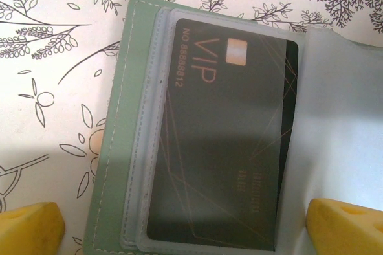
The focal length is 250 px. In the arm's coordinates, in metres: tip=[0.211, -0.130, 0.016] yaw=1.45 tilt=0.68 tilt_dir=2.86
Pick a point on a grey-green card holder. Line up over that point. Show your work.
Grey-green card holder: pixel (108, 158)
Spot straight below the gripper: (182, 211)
Gap right in the picture ≈ -0.029 m
Gap up in the picture ≈ 0.020 m
Picture right, in the arm's axes = (cos(yaw), sin(yaw)) = (cos(1.45), sin(1.45)) = (0.121, 0.993)
Picture up, in the arm's axes = (-sin(yaw), cos(yaw)) = (-0.993, 0.121)
Move = gap right · picture right + gap up · picture up = -0.029 · (0.121, 0.993) + 0.020 · (-0.993, 0.121) = (-0.023, -0.026) m
New position = tip + move = (0.211, -0.130) + (-0.023, -0.026) = (0.188, -0.156) m
Length of the move = √((-0.023)² + (-0.026)²) = 0.035 m
Lined up before the move (within 0.02 m)? 0.035 ≥ 0.02, so no
